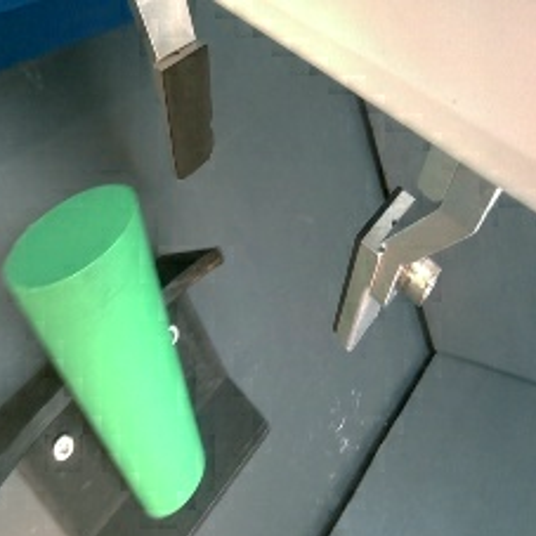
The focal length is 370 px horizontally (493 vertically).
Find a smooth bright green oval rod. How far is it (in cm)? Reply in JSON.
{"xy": [83, 275], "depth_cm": 10.6}
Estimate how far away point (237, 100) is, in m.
0.264
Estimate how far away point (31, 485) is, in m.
0.196
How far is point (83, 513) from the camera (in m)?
0.211
